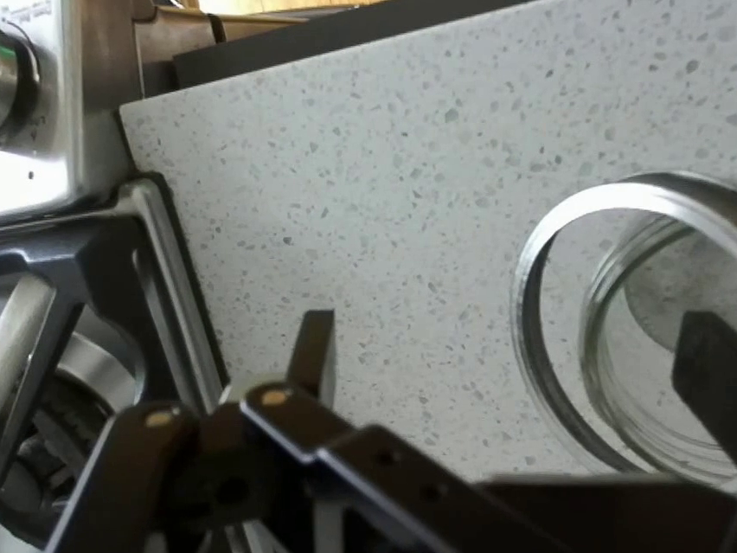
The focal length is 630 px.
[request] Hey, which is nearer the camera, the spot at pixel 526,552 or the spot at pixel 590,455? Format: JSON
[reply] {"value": "spot at pixel 526,552"}
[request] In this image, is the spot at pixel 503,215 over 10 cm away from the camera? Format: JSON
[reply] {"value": true}
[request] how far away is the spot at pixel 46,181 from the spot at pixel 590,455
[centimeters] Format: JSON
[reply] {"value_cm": 24.5}
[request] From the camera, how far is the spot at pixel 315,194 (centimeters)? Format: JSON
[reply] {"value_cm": 25.9}
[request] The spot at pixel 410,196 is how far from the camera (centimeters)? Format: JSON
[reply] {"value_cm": 24.5}
